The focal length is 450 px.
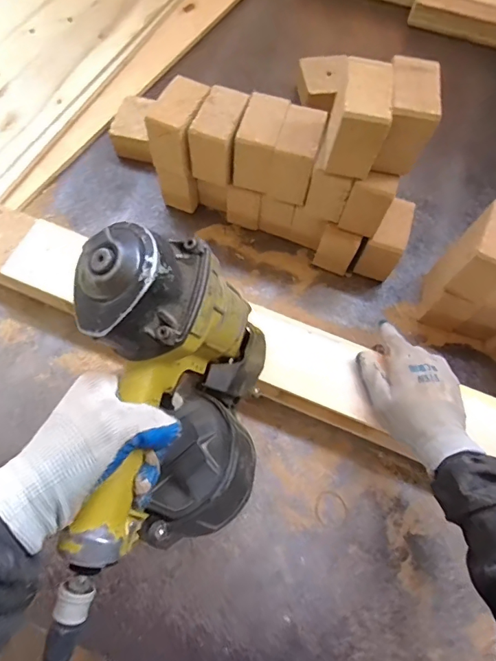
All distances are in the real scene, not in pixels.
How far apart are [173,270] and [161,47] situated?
28.86 inches

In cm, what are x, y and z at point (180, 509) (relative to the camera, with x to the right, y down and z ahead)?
(-5.8, 15.5, 39.8)

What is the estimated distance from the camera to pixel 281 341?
1.854ft

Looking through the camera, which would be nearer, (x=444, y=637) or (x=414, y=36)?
(x=444, y=637)

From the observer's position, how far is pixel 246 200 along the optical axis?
0.64 m

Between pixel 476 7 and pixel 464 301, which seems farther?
pixel 476 7

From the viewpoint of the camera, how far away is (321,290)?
671 mm

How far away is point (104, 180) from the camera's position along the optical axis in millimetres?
731

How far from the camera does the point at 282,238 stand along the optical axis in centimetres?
69.3

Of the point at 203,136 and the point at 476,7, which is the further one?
the point at 476,7

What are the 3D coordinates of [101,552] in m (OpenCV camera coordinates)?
(-0.105, 0.158, 0.332)

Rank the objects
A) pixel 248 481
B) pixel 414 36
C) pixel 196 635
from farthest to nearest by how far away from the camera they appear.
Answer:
1. pixel 414 36
2. pixel 196 635
3. pixel 248 481

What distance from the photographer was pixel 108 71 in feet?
2.61

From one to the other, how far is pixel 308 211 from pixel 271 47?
478 mm

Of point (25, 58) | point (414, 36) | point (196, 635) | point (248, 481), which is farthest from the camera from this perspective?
point (414, 36)

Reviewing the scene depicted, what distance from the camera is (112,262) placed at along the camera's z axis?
0.30m

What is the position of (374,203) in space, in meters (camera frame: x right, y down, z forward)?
(0.154, -0.155, 0.531)

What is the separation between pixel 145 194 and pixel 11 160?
0.703 feet

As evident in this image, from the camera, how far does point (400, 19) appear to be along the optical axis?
890 mm

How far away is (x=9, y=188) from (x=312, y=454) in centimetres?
61.0

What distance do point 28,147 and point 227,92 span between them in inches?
14.30

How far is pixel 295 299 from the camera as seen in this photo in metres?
0.66

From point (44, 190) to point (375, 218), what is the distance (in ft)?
1.73
